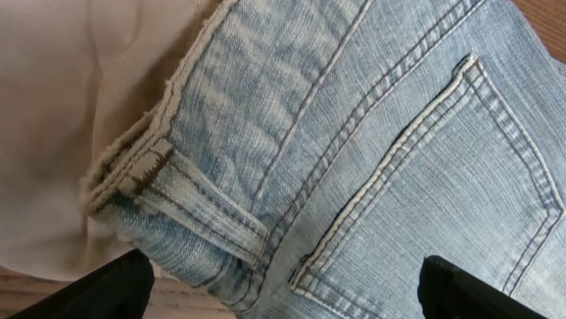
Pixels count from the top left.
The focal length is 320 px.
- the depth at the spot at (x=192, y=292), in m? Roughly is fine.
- About 0.16 meters from the camera.
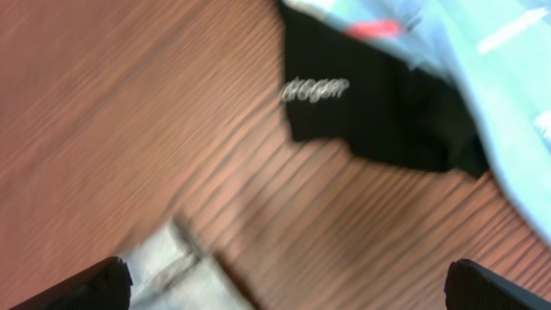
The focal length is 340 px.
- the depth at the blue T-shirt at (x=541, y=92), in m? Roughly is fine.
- About 0.19 meters from the camera.
